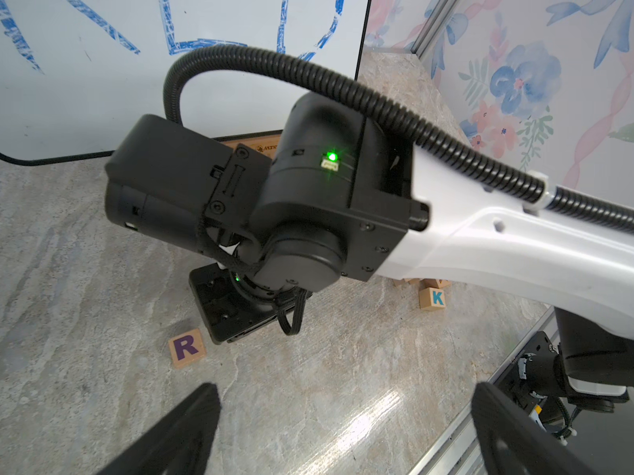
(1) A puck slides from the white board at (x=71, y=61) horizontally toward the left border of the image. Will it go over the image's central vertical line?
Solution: no
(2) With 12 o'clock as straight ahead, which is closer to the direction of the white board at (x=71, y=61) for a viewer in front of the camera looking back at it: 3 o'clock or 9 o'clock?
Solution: 3 o'clock
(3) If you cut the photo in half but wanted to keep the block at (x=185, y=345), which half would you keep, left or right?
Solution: left
